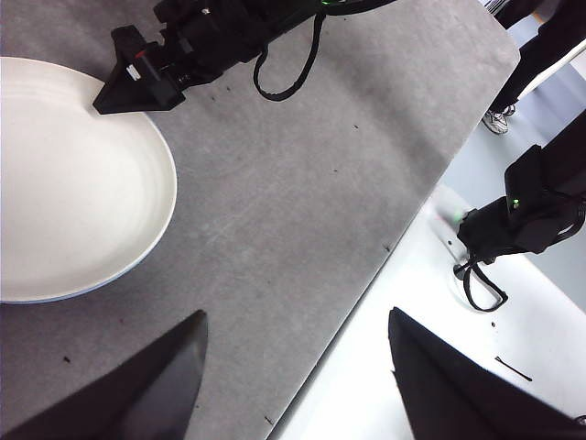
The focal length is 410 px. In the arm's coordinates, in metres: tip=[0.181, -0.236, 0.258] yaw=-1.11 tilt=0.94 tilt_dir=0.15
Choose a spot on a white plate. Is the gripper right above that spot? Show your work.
White plate: at (74, 183)
Going straight down, the gripper lands at: (178, 406)
Gap right in the image ~ -0.108 m
Gap up in the image ~ 0.158 m
Image right, in the arm's axes = (cos(yaw), sin(yaw)) = (cos(-1.11), sin(-1.11)) = (0.445, -0.896)
Image up, in the arm's axes = (-sin(yaw), cos(yaw)) = (0.896, 0.445)
Move = gap right * image right + gap up * image up = -0.108 * (0.445, -0.896) + 0.158 * (0.896, 0.445) = (0.094, 0.167) m
New position = tip + move = (0.181, -0.236) + (0.094, 0.167) = (0.275, -0.069) m
Distance to move = sqrt(0.094**2 + 0.167**2) = 0.192 m
Lined up (within 0.02 m)? 0.192 >= 0.02, so no
